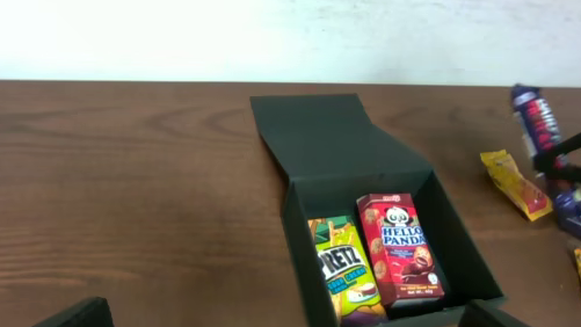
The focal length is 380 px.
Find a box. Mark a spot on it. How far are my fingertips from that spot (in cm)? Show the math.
Where the fingertips would meet: at (278, 318), depth ≈ 9.5 cm
Box: at (342, 161), depth ≈ 49.6 cm
Ahead = object depth - fingertip depth = 49.6 - 9.5 = 40.1 cm
Right of the fingertips ≈ 8.1 cm
Down from the fingertips ≈ -6.5 cm
Total distance = √(ahead² + right² + down²) = √(40.1² + 8.1² + (-6.5)²) = 41.4 cm
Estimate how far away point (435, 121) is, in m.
0.688
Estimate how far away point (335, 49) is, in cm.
68.3
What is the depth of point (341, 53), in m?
0.692
